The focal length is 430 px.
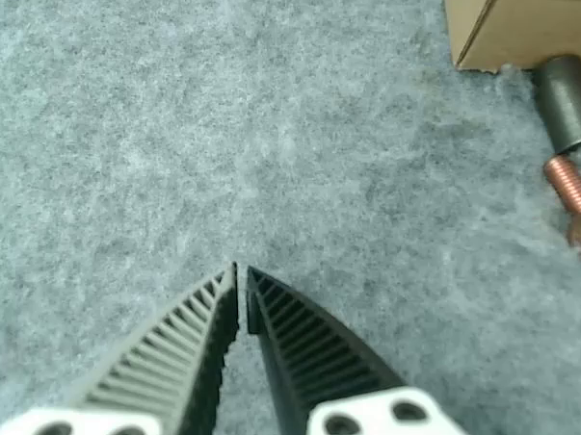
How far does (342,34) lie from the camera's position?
0.566 feet

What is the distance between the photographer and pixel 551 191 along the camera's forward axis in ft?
0.49

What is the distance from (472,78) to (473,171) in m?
0.04

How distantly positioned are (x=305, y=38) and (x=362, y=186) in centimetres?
6.7

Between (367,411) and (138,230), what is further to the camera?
(138,230)

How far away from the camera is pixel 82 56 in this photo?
0.18 m

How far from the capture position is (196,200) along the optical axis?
6.29 inches

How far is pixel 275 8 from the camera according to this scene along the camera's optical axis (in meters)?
0.18

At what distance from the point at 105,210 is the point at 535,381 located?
15.6 centimetres

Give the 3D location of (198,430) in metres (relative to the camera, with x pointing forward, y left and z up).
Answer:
(0.083, 0.018, -0.041)

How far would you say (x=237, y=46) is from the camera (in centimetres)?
17.6

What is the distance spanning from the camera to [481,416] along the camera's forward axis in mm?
135

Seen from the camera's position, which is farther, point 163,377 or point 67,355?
point 67,355

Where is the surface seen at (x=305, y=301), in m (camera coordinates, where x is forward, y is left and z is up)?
(0.112, -0.004, -0.022)

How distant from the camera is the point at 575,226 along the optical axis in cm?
14.4

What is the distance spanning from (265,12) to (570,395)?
0.571 ft

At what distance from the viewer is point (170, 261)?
154 millimetres

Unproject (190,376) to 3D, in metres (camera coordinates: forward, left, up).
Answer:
(0.086, 0.020, -0.031)

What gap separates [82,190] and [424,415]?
0.14 m

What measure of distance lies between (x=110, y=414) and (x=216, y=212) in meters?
0.09
